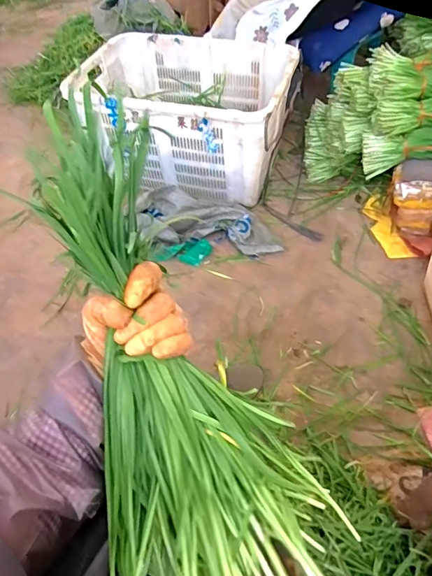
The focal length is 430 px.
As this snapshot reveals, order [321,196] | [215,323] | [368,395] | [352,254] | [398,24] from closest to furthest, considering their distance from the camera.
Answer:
1. [368,395]
2. [215,323]
3. [352,254]
4. [321,196]
5. [398,24]

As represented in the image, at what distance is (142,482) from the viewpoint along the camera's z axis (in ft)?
1.189

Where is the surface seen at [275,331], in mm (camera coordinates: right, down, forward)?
(162, 118, 1161)

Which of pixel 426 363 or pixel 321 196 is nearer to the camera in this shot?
pixel 426 363

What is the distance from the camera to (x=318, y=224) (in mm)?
1440

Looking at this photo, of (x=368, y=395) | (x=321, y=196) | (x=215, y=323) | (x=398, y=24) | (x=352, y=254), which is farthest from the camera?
(x=398, y=24)

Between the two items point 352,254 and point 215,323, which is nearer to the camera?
point 215,323

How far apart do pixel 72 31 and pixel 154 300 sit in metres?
2.088

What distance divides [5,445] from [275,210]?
124.0 cm

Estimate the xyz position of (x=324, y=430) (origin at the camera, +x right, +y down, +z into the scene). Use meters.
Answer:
(0.241, 0.317, 0.953)

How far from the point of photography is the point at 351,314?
3.913 ft

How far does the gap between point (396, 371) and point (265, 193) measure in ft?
2.507

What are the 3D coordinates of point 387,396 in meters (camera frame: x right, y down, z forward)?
(0.408, 0.259, 1.022)

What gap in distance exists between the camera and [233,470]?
0.365m

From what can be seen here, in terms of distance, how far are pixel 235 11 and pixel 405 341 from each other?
1.500 m

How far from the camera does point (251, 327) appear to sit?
1.168 metres

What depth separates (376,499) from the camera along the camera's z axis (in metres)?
0.804

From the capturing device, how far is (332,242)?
1.359 m

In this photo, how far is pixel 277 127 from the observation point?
139.2cm

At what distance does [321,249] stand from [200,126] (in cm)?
52.3

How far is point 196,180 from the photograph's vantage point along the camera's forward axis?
4.763ft

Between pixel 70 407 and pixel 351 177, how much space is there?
1.423 meters

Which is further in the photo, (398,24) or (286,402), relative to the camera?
(398,24)
